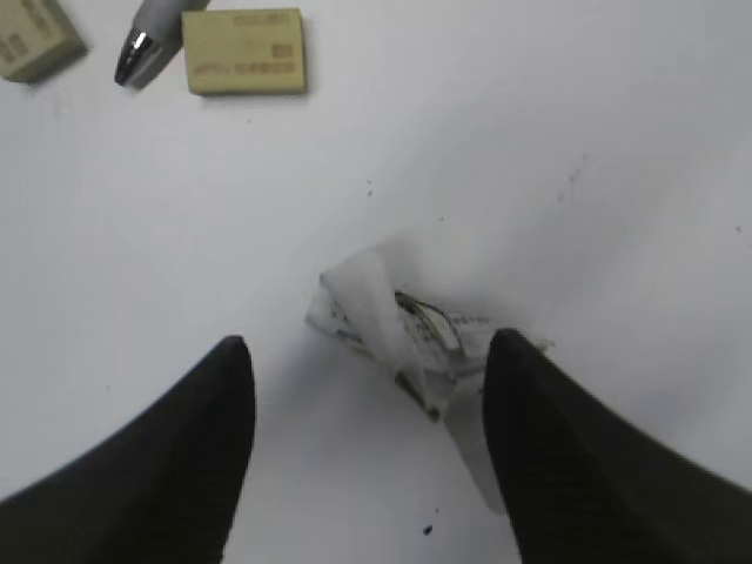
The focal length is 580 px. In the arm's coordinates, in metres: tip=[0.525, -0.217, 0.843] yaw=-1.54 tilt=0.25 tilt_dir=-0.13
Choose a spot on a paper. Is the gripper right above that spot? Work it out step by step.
Paper: at (405, 329)
Spot straight below the gripper: (365, 336)
Offset right in the image ≈ 0.011 m
Offset up in the image ≈ 0.002 m
Image right, in the arm's axes = (cos(yaw), sin(yaw)) = (cos(-1.54), sin(-1.54)) = (0.031, -1.000)
Image up, in the arm's axes = (-sin(yaw), cos(yaw)) = (1.000, 0.031)
Move = offset right · image right + offset up · image up = 0.011 · (0.031, -1.000) + 0.002 · (1.000, 0.031) = (0.002, -0.011) m
Goal = tip + move = (0.525, -0.217) + (0.002, -0.011) = (0.527, -0.228) m
Length of the move = √(0.002² + (-0.011)²) = 0.011 m
Lined up (within 0.02 m)? 0.011 < 0.02, so yes
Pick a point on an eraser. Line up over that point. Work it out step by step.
Eraser: at (244, 51)
Spot straight below the gripper: (365, 336)
Offset right in the image ≈ -0.031 m
Offset up in the image ≈ 0.074 m
Image right, in the arm's axes = (cos(yaw), sin(yaw)) = (cos(-1.54), sin(-1.54)) = (0.031, -1.000)
Image up, in the arm's axes = (-sin(yaw), cos(yaw)) = (1.000, 0.031)
Move = offset right · image right + offset up · image up = -0.031 · (0.031, -1.000) + 0.074 · (1.000, 0.031) = (0.073, 0.033) m
Goal = tip + move = (0.525, -0.217) + (0.073, 0.033) = (0.598, -0.184) m
Length of the move = √(0.073² + 0.033²) = 0.080 m
Lined up already (within 0.02 m)? 0.080 ≥ 0.02, so no
